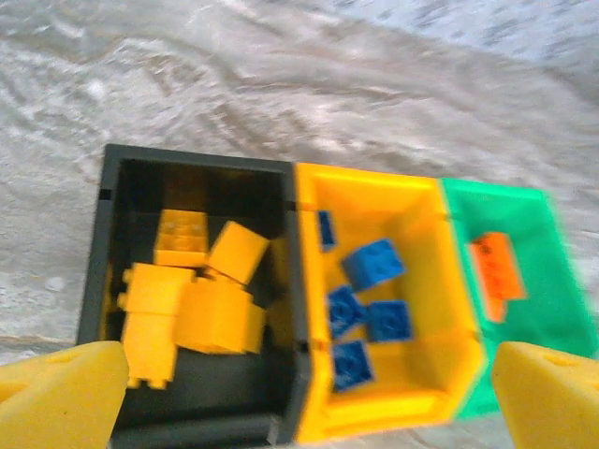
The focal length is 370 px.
Of the pair the black bin near (x=197, y=159) and the orange lego near (x=498, y=267), the one farther out is the orange lego.
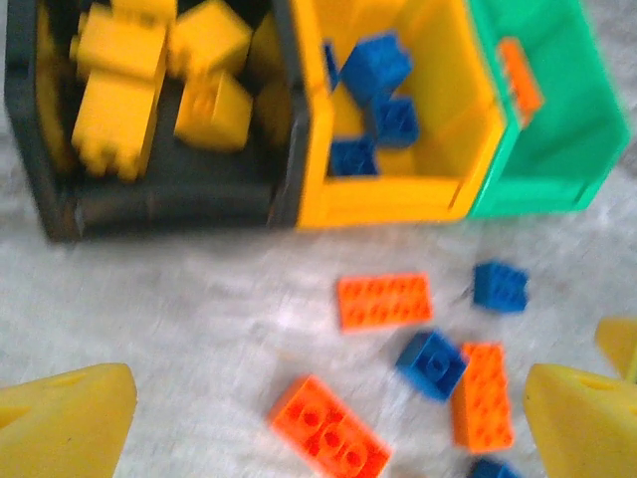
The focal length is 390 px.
Of the pair the orange brick near (x=328, y=429) and the surface at (x=395, y=49), the one farther out is the surface at (x=395, y=49).
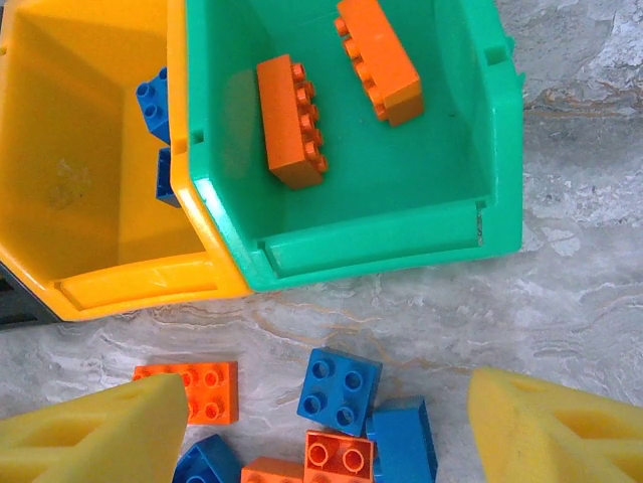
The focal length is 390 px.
Of the pair the orange square lego near (x=206, y=386) and the green container near (x=381, y=242), the one farther out is the orange square lego.
